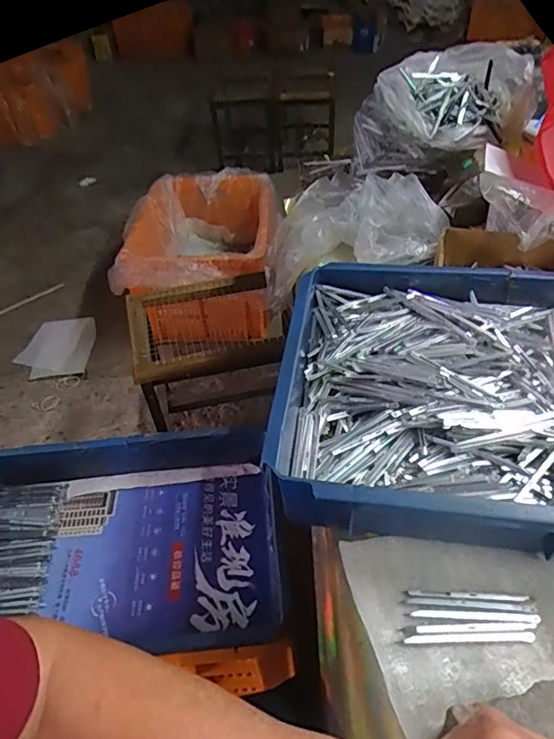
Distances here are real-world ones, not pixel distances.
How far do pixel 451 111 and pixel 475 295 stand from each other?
293 mm

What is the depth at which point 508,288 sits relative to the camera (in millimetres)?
524

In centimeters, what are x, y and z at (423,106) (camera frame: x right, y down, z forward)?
(18.7, -33.5, 66.2)

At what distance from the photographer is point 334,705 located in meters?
0.361

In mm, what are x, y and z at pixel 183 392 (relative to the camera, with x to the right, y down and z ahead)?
(-217, 53, 1199)

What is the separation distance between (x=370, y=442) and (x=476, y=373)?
0.384ft

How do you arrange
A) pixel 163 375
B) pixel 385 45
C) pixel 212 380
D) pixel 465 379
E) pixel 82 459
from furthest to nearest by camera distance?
pixel 385 45 > pixel 212 380 > pixel 163 375 > pixel 82 459 > pixel 465 379

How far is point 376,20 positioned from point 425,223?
210.8 centimetres

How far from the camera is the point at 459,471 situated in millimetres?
421

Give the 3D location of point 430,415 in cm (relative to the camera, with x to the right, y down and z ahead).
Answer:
(13.1, 3.9, 44.3)

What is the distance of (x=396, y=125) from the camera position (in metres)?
0.676

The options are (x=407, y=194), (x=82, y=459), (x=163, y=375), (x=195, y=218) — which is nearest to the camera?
(x=407, y=194)

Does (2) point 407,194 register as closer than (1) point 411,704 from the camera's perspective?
No

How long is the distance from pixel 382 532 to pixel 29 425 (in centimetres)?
95.8

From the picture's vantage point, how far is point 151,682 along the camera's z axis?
27.1 centimetres

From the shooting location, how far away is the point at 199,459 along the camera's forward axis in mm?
759

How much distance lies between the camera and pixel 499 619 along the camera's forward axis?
0.364m

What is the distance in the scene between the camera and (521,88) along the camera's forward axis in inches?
25.56

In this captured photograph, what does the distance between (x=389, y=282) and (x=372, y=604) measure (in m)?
0.313

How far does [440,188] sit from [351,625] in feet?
1.998

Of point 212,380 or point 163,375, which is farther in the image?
point 212,380

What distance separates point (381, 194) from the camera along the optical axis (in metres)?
0.668

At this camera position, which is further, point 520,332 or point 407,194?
point 407,194
